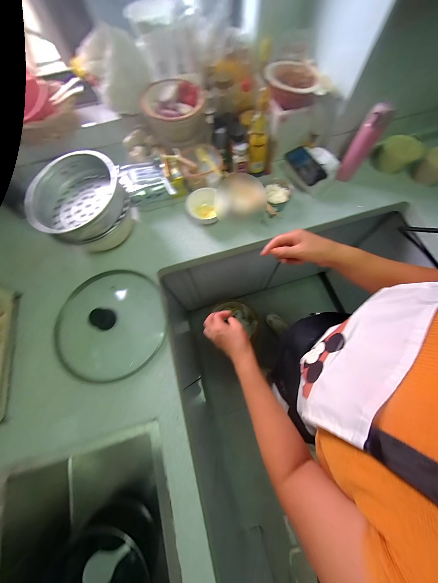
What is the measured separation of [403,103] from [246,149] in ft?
1.75

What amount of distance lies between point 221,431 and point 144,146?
1926 mm

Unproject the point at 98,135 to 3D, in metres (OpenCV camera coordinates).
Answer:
(-0.461, -0.597, 0.738)

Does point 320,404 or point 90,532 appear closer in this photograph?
point 320,404

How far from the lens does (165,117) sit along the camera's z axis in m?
0.61

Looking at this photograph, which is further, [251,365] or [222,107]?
[222,107]

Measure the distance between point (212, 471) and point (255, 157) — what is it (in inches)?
71.84

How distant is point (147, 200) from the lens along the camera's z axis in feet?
2.19

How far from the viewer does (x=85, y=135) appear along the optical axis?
0.72 m

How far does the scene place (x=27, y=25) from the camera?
1506 mm

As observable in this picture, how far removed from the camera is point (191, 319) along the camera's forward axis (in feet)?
4.60

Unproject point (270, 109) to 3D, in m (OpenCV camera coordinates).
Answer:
(0.179, -0.630, 0.666)

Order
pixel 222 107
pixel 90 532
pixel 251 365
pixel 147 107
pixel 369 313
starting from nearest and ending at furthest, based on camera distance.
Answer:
pixel 369 313 → pixel 251 365 → pixel 90 532 → pixel 147 107 → pixel 222 107

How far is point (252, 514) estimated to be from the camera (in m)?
1.18

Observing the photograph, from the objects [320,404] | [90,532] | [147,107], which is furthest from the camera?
[147,107]

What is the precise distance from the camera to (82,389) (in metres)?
0.51

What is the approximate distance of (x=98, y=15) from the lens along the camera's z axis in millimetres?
681

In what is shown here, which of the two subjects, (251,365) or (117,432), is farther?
(117,432)

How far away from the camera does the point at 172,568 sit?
390 mm

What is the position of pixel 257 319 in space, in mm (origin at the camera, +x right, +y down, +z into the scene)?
(216, 157, 1074)

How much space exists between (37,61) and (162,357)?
272.6 centimetres

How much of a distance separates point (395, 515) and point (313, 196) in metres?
0.78

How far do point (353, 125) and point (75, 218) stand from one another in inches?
36.93
